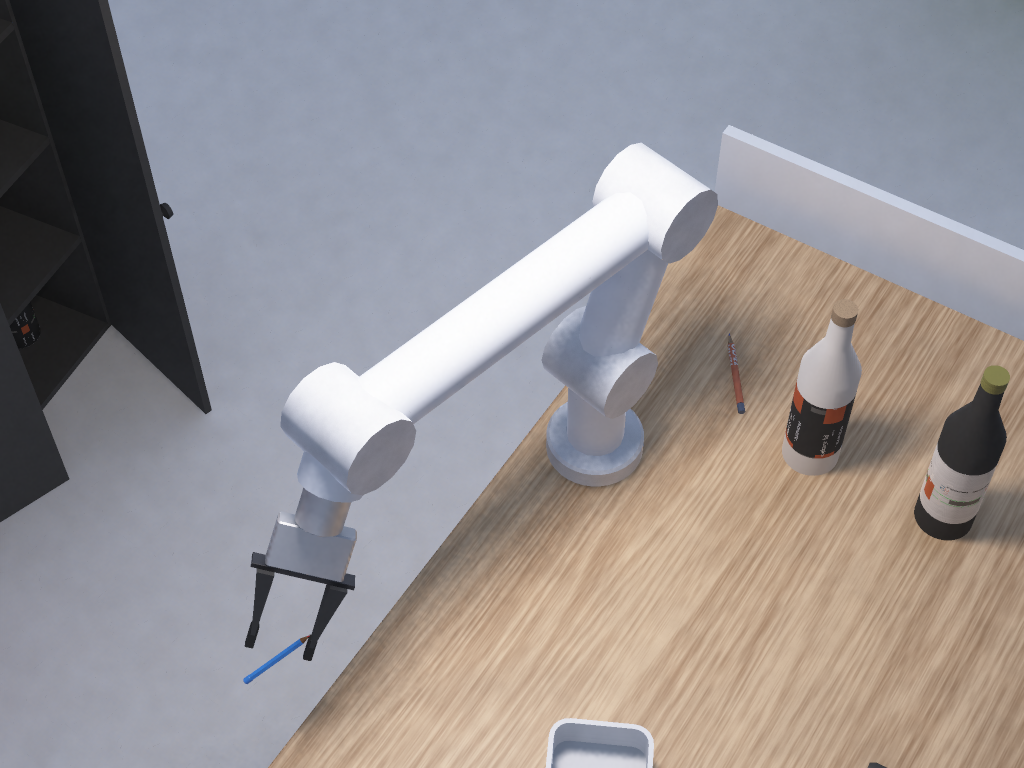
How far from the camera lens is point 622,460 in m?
2.15

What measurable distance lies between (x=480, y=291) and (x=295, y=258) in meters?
1.49

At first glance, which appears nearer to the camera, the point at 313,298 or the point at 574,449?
the point at 574,449

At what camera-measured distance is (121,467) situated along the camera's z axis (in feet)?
9.65

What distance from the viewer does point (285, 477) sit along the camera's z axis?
2.93 meters

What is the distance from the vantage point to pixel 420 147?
3.43m

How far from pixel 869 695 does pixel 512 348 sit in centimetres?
62.3

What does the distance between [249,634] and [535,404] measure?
4.087 ft

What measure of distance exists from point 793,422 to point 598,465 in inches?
10.20

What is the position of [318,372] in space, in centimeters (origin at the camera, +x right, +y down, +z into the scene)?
(-20.6, -1.2, 174.0)

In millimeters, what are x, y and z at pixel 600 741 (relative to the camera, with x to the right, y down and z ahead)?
(105, 423, 1937)

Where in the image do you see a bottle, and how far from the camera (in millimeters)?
(964, 461), 1977 millimeters

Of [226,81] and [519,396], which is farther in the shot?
[226,81]

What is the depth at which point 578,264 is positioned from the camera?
1825 millimetres

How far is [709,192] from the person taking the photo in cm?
186.9

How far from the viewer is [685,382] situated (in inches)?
89.38

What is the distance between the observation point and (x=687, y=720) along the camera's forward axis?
1.96m

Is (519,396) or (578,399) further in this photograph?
(519,396)
